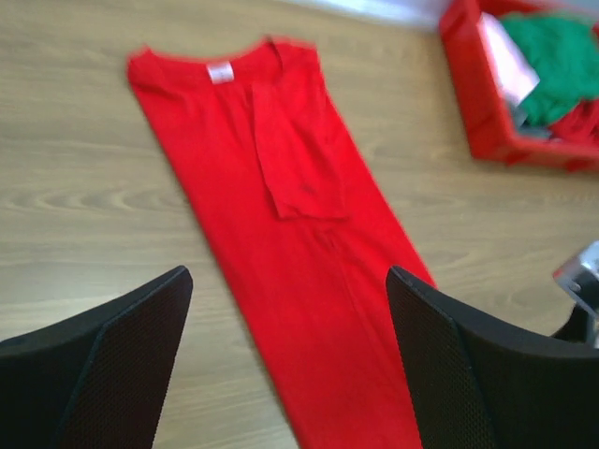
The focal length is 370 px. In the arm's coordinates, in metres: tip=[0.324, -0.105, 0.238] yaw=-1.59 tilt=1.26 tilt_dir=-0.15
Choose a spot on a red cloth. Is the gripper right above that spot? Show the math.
Red cloth: pixel (304, 234)
Where the gripper would land: (209, 326)
Offset right in the picture ≈ 0.091 m
Offset up in the picture ≈ 0.099 m
Picture right, in the arm's axes = (cos(yaw), sin(yaw)) = (cos(-1.59), sin(-1.59)) = (-0.019, -1.000)
Picture up, in the arm's axes = (-sin(yaw), cos(yaw)) = (1.000, -0.019)
Move = offset right × picture right + offset up × picture up = 0.091 × (-0.019, -1.000) + 0.099 × (1.000, -0.019) = (0.097, -0.093) m
New position = tip + move = (0.324, -0.105) + (0.097, -0.093) = (0.421, -0.198) m
Distance to move = √(0.097² + (-0.093)²) = 0.134 m
Lined up (within 0.02 m)? 0.134 ≥ 0.02, so no
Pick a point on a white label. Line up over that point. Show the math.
White label: pixel (221, 72)
Where the gripper would land: (209, 326)
Offset right in the picture ≈ -0.014 m, after correcting for the viewing angle (in raw pixels, the point is right of the landing spot)
Offset up in the picture ≈ 0.282 m
Picture right, in the arm's axes = (cos(yaw), sin(yaw)) = (cos(-1.59), sin(-1.59)) = (-0.019, -1.000)
Picture up, in the arm's axes = (-sin(yaw), cos(yaw)) = (1.000, -0.019)
Move = offset right × picture right + offset up × picture up = -0.014 × (-0.019, -1.000) + 0.282 × (1.000, -0.019) = (0.282, 0.009) m
New position = tip + move = (0.324, -0.105) + (0.282, 0.009) = (0.606, -0.096) m
Distance to move = √(0.282² + 0.009²) = 0.282 m
Lined up before moving (within 0.02 m)? 0.282 ≥ 0.02, so no
